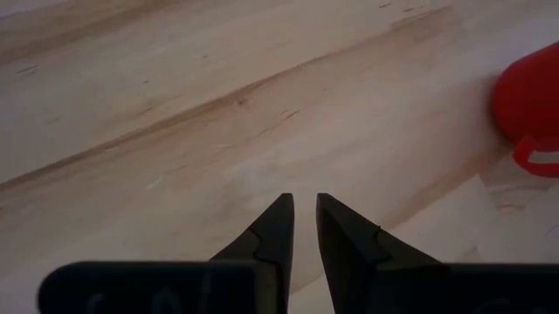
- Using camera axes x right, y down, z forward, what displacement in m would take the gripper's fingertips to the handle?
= [0.169, -0.012, 0.084]
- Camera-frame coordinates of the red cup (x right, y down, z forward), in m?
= [0.185, -0.054, 0.210]
